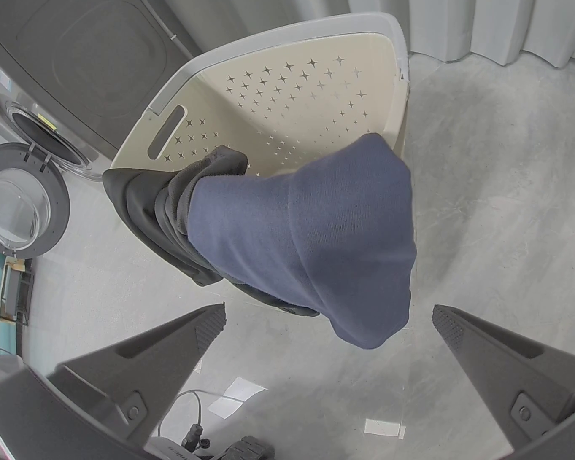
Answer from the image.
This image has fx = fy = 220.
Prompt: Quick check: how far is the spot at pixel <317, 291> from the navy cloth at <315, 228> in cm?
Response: 4.7cm

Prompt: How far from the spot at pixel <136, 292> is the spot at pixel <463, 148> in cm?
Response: 110.4cm

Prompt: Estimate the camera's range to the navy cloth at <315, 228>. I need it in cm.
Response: 10.2cm

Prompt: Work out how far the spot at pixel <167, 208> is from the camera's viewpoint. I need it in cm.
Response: 20.1cm

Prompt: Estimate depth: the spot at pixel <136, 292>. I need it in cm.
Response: 72.5cm

